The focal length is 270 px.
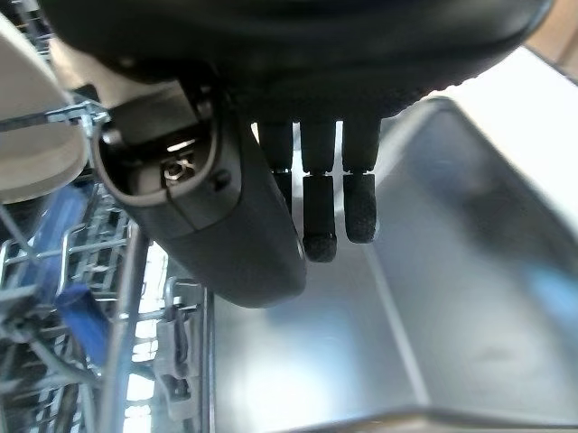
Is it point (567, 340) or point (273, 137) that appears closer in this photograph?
point (273, 137)

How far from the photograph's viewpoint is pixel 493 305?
0.660 ft

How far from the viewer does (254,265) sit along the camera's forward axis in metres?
0.076

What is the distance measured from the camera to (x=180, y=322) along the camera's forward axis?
18.2 centimetres

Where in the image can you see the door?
(406, 299)

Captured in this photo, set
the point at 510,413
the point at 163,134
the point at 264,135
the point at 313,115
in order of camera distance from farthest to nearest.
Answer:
the point at 510,413, the point at 264,135, the point at 313,115, the point at 163,134

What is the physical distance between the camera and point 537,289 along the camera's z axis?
19.6cm

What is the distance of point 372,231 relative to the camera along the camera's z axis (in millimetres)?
135

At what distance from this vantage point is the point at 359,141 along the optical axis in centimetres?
12.1

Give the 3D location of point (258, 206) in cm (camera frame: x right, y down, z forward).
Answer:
(-0.7, -0.5, 6.5)

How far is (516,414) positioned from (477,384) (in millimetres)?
26

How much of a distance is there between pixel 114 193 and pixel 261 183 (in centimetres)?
3.1

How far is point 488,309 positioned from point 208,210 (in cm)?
22.7

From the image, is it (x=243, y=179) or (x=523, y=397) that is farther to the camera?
(x=523, y=397)

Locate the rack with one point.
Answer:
[54, 299]

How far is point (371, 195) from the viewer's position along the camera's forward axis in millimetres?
134

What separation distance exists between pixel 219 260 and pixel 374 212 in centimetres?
8.8

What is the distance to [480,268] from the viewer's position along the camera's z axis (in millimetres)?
214

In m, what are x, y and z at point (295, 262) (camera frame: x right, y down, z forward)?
(0.002, 0.012, 0.089)
